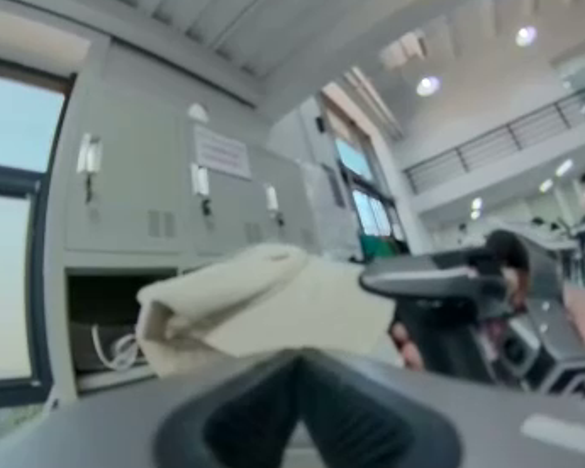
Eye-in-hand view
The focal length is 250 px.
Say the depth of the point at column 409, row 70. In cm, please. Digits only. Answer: 452.6
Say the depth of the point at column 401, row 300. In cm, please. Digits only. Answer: 17.8
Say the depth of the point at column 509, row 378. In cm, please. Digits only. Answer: 12.3
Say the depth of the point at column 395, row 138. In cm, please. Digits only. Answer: 590.6
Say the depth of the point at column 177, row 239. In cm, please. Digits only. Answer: 57.2
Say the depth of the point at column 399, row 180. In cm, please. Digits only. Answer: 547.7
